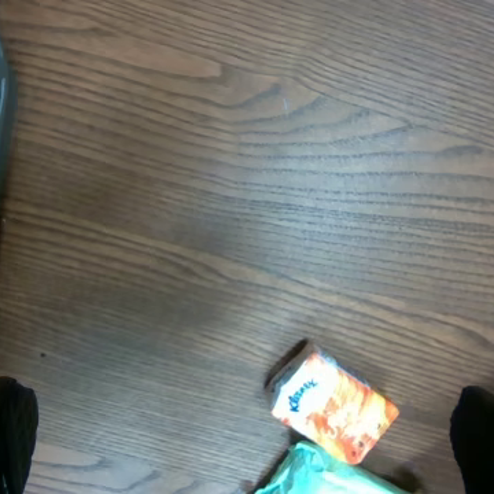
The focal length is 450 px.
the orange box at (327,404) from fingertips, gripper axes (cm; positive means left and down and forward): -5.8, 14.9, 14.8
